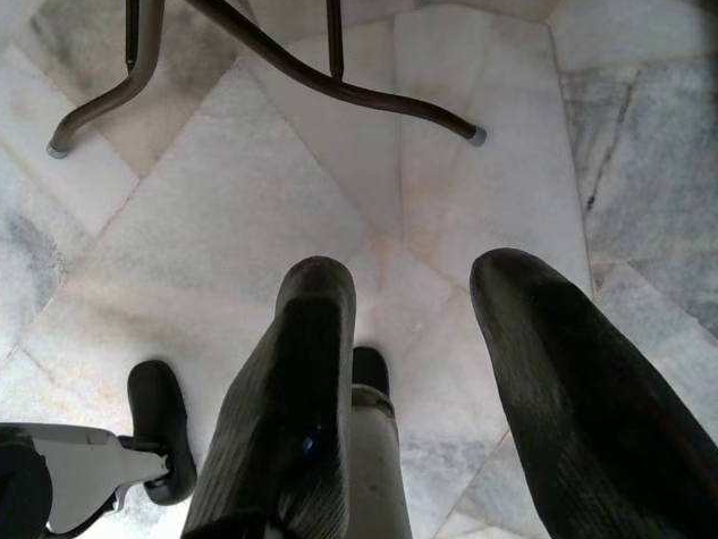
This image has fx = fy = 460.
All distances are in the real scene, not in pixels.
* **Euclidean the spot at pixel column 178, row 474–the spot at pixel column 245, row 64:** 58.8 cm
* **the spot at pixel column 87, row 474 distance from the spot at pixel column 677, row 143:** 83.3 cm
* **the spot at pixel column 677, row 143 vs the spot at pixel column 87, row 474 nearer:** the spot at pixel column 87, row 474
